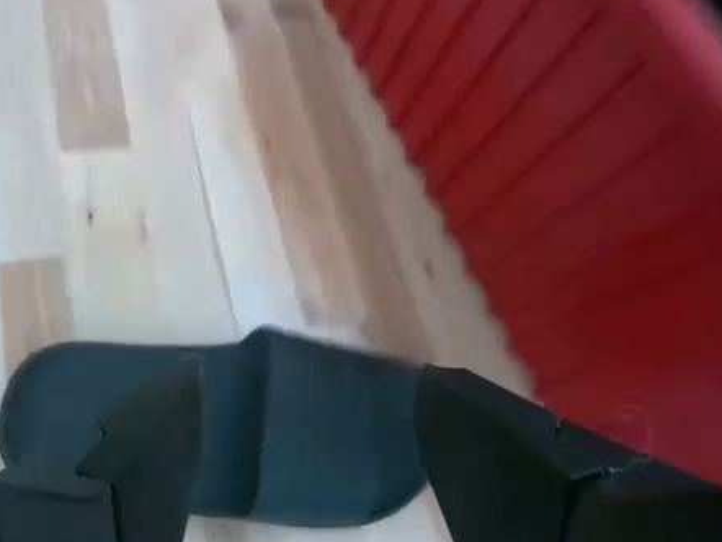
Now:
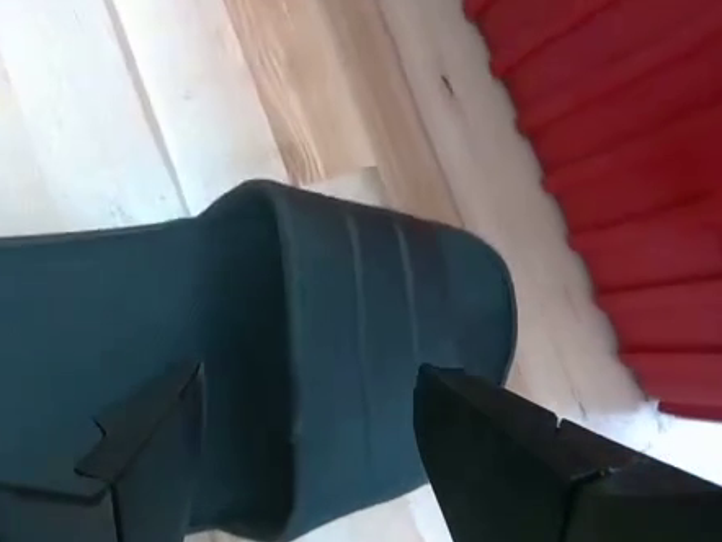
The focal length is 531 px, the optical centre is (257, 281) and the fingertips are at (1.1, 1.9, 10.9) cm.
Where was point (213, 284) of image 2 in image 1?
[239, 375]
